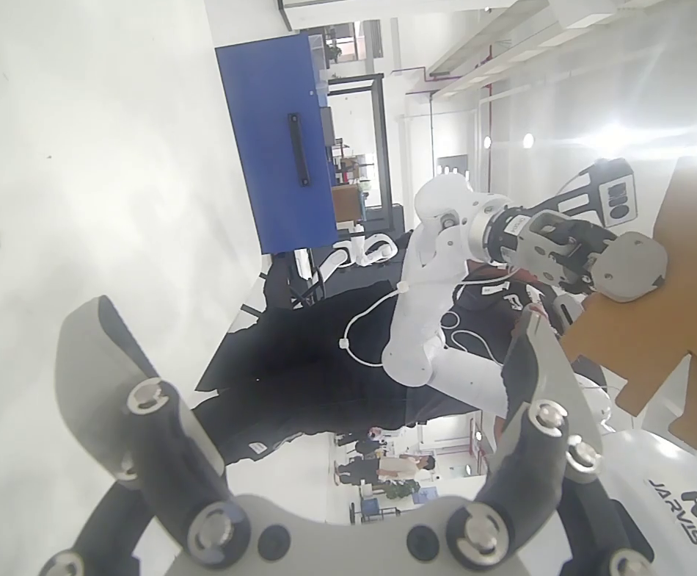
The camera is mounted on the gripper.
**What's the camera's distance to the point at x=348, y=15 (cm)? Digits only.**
552.2

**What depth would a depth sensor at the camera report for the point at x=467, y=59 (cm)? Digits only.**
685.8

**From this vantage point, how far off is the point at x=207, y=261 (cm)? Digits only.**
44.1

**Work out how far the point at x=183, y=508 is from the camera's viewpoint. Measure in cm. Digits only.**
6.4

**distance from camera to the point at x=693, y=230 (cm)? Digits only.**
25.1

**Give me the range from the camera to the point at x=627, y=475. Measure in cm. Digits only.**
37.0

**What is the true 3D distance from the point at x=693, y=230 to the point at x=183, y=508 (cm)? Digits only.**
35.9

